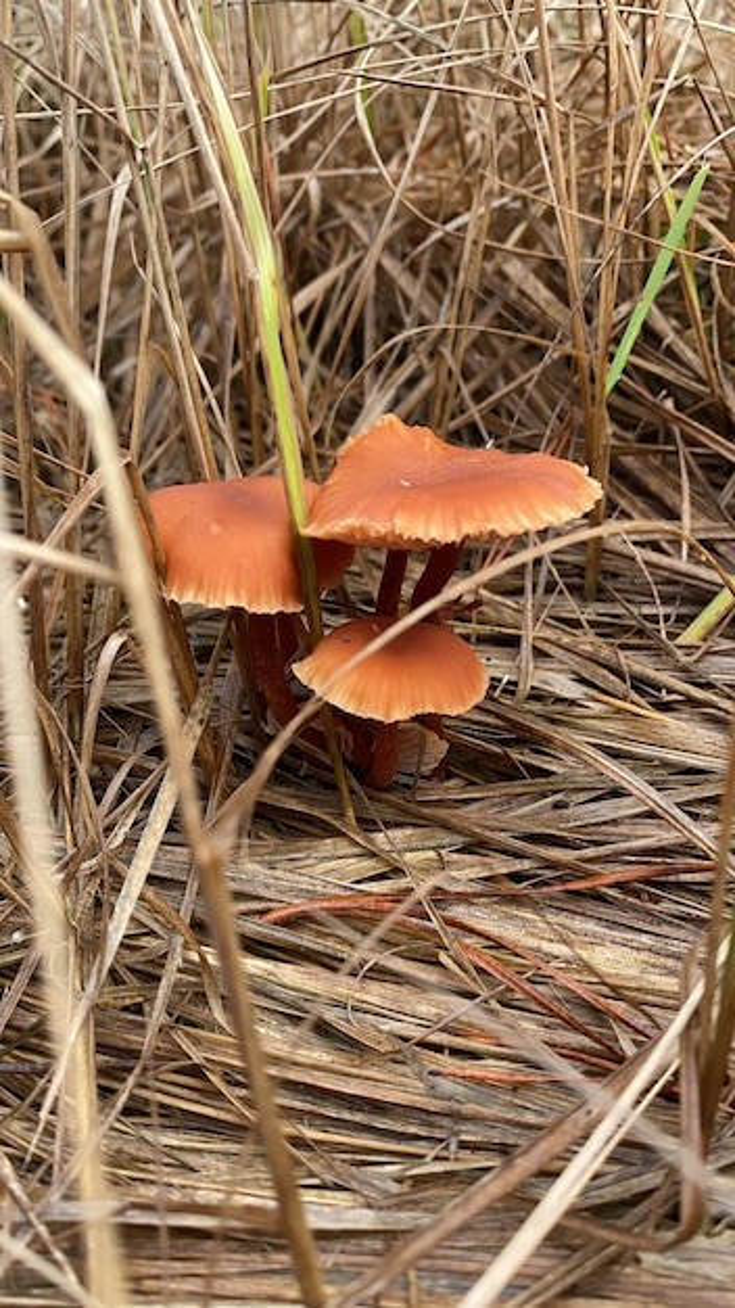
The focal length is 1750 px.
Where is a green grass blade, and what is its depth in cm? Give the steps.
Location: (656, 276)
Endpoints: (606, 393), (704, 166)
Size in pixels = sqrt((704 - 606)^2 + (393 - 166)^2) = 247 px
Physical size: about 4.7 cm
Depth = focal length * physical size / size in pixels = 1750 * 4.7 / 247 = 33.3 cm
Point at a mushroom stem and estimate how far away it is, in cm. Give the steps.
Location: (268, 659)
Endpoints: (257, 613), (282, 726)
Size in pixels = sqrt((282 - 257)^2 + (726 - 613)^2) = 116 px
Physical size: about 2.1 cm
Depth = focal length * physical size / size in pixels = 1750 * 2.1 / 116 = 31.7 cm
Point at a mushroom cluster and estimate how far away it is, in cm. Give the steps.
Location: (341, 519)
Endpoints: (170, 602), (600, 494)
Size in pixels = sqrt((600 - 170)^2 + (602 - 494)^2) = 443 px
Physical size: about 7.3 cm
Depth = focal length * physical size / size in pixels = 1750 * 7.3 / 443 = 28.8 cm
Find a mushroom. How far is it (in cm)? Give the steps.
Location: (439, 500)
Endpoints: (310, 510), (600, 487)
Size in pixels = sqrt((600 - 310)^2 + (510 - 487)^2) = 291 px
Physical size: about 4.7 cm
Depth = focal length * physical size / size in pixels = 1750 * 4.7 / 291 = 28.3 cm
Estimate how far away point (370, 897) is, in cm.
29.4
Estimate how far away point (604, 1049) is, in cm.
27.1
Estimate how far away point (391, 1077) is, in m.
0.270
